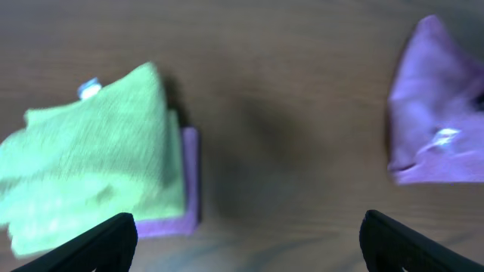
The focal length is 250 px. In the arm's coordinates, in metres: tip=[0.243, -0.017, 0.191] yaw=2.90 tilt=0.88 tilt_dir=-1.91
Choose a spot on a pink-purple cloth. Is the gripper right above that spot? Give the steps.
Pink-purple cloth: at (178, 226)
Going straight down, the gripper lands at: (222, 236)
Gap right in the picture ≈ -0.047 m
Gap up in the picture ≈ 0.009 m
Picture right, in the arm's axes = (cos(yaw), sin(yaw)) = (cos(2.90), sin(2.90)) = (-0.971, 0.239)
Picture up, in the arm's axes = (-sin(yaw), cos(yaw)) = (-0.239, -0.971)
Move = gap right × picture right + gap up × picture up = -0.047 × (-0.971, 0.239) + 0.009 × (-0.239, -0.971) = (0.043, -0.020) m
Goal = tip + move = (0.243, -0.017) + (0.043, -0.020) = (0.286, -0.037) m
Length of the move = √(0.043² + (-0.020)²) = 0.047 m
Lined up (within 0.02 m)? 0.047 ≥ 0.02, so no
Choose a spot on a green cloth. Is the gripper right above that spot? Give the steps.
Green cloth: at (91, 167)
Going straight down, the gripper lands at: (222, 236)
Gap right in the picture ≈ -0.112 m
Gap up in the picture ≈ 0.049 m
Picture right, in the arm's axes = (cos(yaw), sin(yaw)) = (cos(2.90), sin(2.90)) = (-0.971, 0.239)
Picture up, in the arm's axes = (-sin(yaw), cos(yaw)) = (-0.239, -0.971)
Move = gap right × picture right + gap up × picture up = -0.112 × (-0.971, 0.239) + 0.049 × (-0.239, -0.971) = (0.097, -0.074) m
Goal = tip + move = (0.243, -0.017) + (0.097, -0.074) = (0.340, -0.091) m
Length of the move = √(0.097² + (-0.074)²) = 0.122 m
Lined up (within 0.02 m)? 0.122 ≥ 0.02, so no
